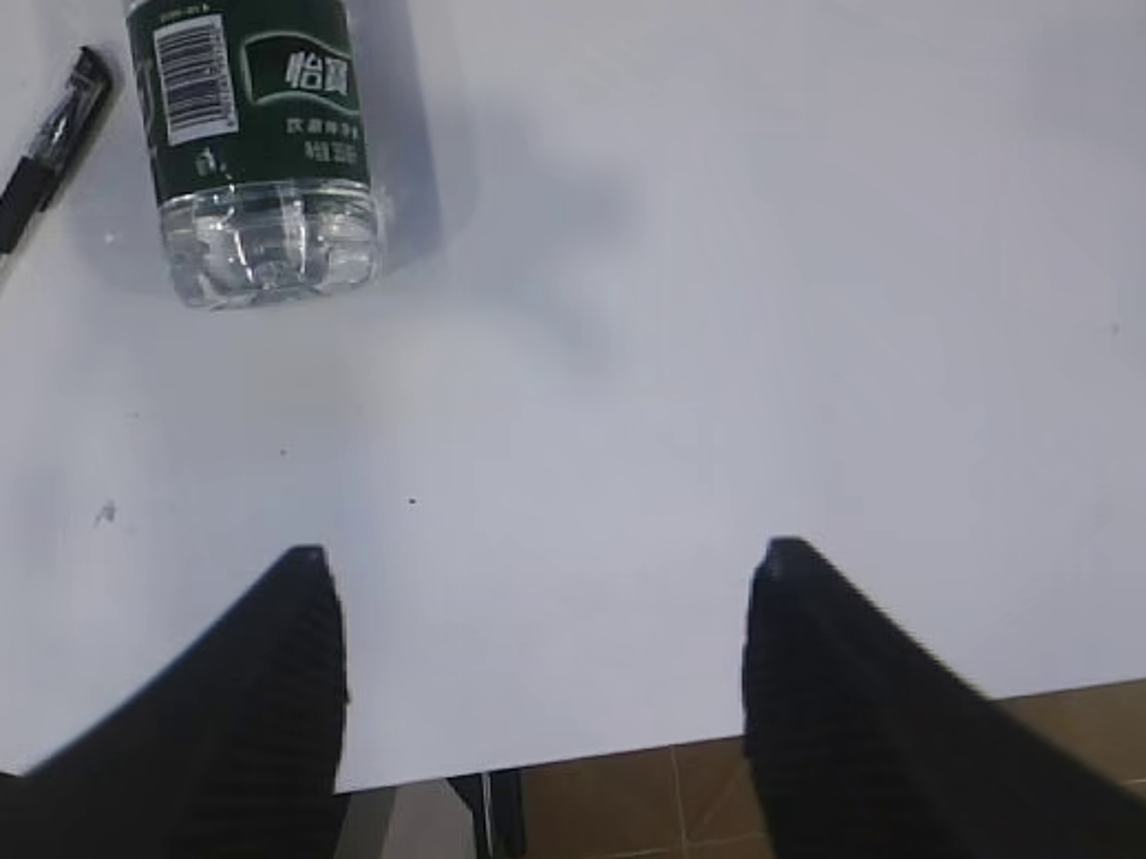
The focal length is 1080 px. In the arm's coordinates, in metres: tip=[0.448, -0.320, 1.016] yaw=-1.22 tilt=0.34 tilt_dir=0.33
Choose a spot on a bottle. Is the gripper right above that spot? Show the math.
Bottle: pixel (252, 80)
Spot straight below the gripper: (519, 366)
Gap right in the picture: about -0.071 m
Gap up in the picture: about 0.082 m
Picture right, in the arm's axes = (cos(yaw), sin(yaw)) = (cos(-1.22), sin(-1.22)) = (0.344, -0.939)
Picture up, in the arm's axes = (-sin(yaw), cos(yaw)) = (0.939, 0.344)
Move = gap right * picture right + gap up * picture up = -0.071 * (0.344, -0.939) + 0.082 * (0.939, 0.344) = (0.053, 0.095) m
New position = tip + move = (0.448, -0.320) + (0.053, 0.095) = (0.501, -0.225) m
Length of the move = sqrt(0.053^2 + 0.095^2) = 0.109 m
Lined up (within 0.02 m)? 0.109 >= 0.02, so no
